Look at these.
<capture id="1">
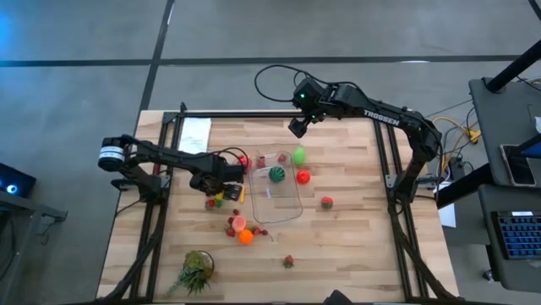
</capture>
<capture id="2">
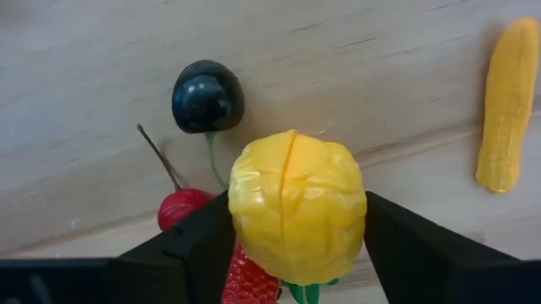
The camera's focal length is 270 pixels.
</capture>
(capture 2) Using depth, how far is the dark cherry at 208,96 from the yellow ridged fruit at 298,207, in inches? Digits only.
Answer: 1.8
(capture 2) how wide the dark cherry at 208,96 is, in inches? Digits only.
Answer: 0.9
